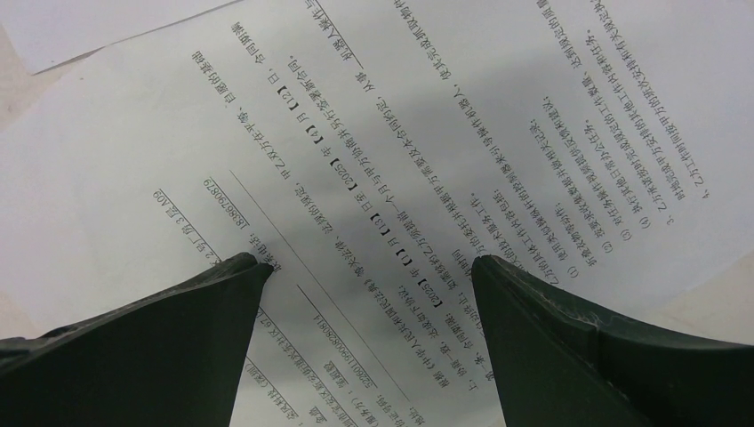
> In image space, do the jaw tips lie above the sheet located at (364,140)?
no
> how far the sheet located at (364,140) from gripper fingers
4.6 cm
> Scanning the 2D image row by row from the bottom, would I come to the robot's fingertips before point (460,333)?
no
